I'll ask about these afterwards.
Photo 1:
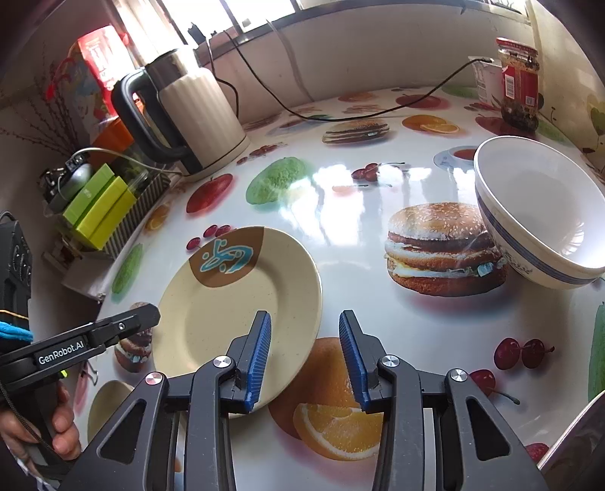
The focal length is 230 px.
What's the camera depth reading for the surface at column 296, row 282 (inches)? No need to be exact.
The surface at column 296, row 282 sits about 6 inches away.
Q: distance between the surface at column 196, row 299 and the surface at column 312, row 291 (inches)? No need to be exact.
It comes to 4 inches.
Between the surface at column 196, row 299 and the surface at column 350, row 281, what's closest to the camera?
The surface at column 350, row 281, it seems.
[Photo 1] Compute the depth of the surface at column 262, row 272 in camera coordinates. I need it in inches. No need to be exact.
It's roughly 7 inches from the lens.
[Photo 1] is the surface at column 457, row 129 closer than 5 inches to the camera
nope
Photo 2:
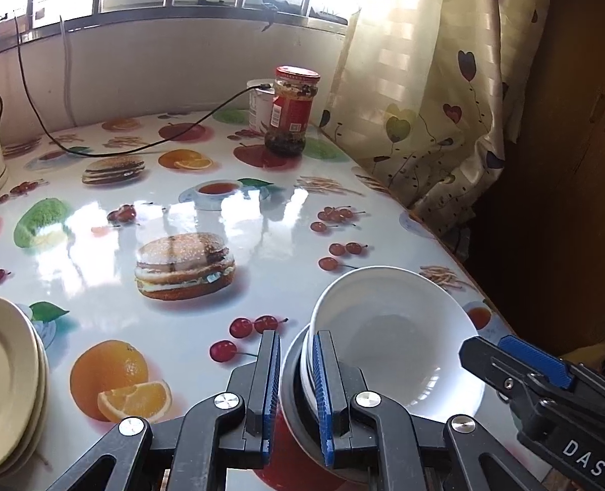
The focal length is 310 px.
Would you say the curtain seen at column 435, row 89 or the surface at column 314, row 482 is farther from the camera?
the curtain seen at column 435, row 89
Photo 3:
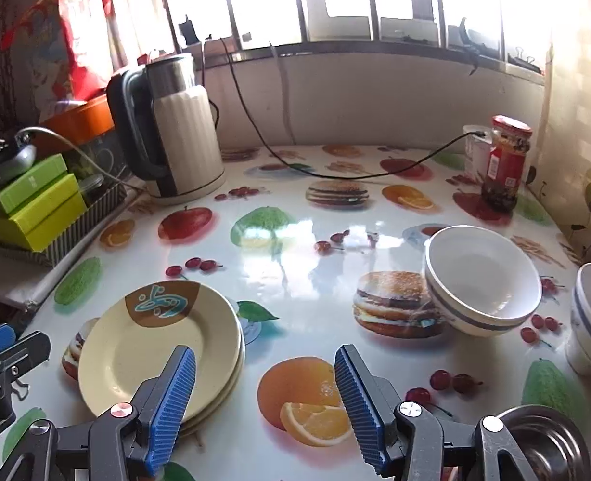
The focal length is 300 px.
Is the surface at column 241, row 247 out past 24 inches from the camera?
nope
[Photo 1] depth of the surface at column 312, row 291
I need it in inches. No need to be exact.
I'd estimate 5 inches.
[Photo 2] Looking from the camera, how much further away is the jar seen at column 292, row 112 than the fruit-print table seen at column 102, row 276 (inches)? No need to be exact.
The jar seen at column 292, row 112 is farther by 7 inches.
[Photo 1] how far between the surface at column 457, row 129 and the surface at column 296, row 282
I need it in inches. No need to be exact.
It's about 11 inches.
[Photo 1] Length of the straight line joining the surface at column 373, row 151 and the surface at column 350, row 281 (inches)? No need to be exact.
Around 7 inches, point to point.
